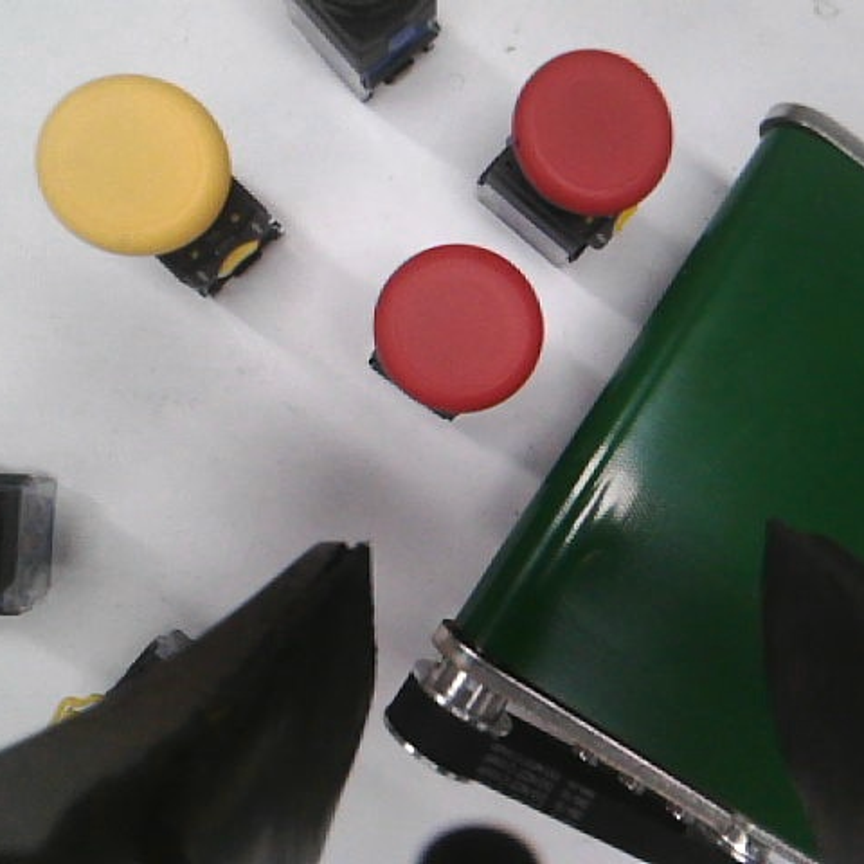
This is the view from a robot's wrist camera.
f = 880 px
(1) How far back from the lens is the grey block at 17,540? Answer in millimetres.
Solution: It's 230 mm away.
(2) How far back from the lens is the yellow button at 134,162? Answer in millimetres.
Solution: It's 189 mm away.
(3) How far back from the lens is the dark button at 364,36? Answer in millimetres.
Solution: It's 236 mm away.
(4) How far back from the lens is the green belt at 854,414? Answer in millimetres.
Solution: It's 224 mm away.
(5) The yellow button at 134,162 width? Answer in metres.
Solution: The yellow button at 134,162: about 0.036 m.
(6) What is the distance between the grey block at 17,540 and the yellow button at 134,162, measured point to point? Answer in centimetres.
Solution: Roughly 10.8 cm in a straight line.
